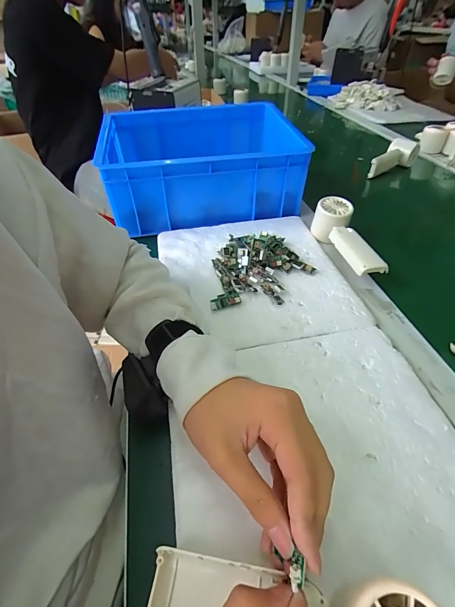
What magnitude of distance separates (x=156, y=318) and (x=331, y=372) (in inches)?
7.28

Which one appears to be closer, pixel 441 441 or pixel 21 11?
pixel 441 441

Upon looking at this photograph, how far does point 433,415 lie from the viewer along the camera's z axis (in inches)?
11.53

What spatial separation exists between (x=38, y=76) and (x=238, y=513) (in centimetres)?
119.5

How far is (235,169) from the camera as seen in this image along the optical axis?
490mm

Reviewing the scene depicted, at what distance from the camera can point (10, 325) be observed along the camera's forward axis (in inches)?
8.70

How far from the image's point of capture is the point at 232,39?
225.8 cm

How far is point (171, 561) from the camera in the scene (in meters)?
0.207

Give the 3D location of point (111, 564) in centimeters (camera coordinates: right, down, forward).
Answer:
(-11.7, 26.4, 32.2)

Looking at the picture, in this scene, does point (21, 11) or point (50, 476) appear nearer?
point (50, 476)

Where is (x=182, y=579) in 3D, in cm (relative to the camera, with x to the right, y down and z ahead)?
(-2.8, 17.4, 20.1)

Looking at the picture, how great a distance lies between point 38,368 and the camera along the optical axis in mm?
248

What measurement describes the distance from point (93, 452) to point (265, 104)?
26.86 inches

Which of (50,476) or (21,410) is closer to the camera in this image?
(21,410)

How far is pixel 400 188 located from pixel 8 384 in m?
0.901

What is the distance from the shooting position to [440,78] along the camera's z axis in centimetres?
95.1

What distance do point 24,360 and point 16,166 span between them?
14.1cm

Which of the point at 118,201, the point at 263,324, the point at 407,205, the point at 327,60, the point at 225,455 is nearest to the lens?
the point at 225,455

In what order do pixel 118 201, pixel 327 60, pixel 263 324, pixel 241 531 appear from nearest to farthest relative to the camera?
pixel 241 531 → pixel 263 324 → pixel 118 201 → pixel 327 60

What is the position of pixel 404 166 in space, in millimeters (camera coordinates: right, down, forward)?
(419, -325, 753)

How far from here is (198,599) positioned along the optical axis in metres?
0.194

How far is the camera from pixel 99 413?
0.981 feet

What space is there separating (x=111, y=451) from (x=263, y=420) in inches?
7.58
